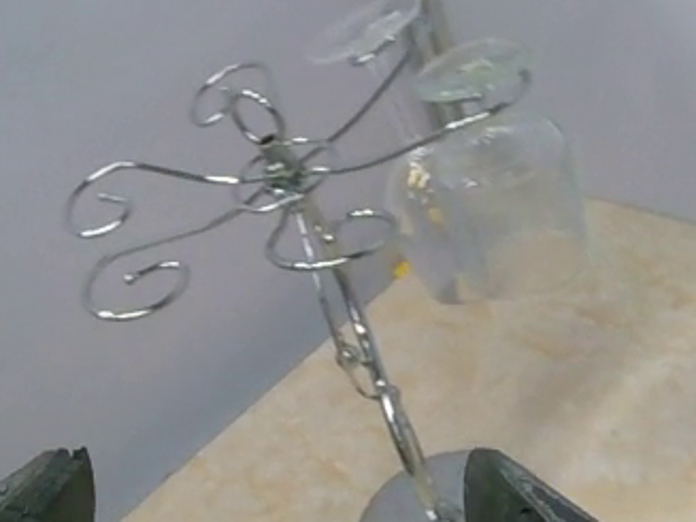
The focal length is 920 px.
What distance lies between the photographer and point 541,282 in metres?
0.48

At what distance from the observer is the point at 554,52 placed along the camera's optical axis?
83.8cm

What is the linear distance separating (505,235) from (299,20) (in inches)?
17.59

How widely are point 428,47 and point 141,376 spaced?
41.6 centimetres

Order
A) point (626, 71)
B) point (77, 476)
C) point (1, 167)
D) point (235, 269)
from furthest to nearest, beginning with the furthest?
point (235, 269) → point (626, 71) → point (1, 167) → point (77, 476)

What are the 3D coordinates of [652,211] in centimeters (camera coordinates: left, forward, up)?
(-27.7, 86.3, 4.3)

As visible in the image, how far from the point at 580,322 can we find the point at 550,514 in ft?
2.27

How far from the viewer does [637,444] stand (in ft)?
2.17

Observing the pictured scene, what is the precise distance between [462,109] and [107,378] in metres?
0.50

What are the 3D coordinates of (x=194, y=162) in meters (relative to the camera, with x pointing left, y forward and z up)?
(0.135, 0.811, 0.084)

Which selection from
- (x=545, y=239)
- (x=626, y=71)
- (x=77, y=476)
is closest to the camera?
(x=77, y=476)

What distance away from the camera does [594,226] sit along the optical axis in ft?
2.88

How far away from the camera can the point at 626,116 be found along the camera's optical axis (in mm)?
820

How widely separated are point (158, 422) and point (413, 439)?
0.35m

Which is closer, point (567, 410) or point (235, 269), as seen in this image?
point (567, 410)

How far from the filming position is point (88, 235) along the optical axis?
0.74m

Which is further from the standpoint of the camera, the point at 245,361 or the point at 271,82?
the point at 245,361

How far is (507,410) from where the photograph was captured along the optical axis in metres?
0.73

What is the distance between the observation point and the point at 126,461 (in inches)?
33.33

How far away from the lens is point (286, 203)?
0.45m

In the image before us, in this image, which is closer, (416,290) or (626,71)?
(626,71)

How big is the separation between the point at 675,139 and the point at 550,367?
0.22m

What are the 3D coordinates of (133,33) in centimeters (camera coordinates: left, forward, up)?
(17.3, 74.5, 18.0)
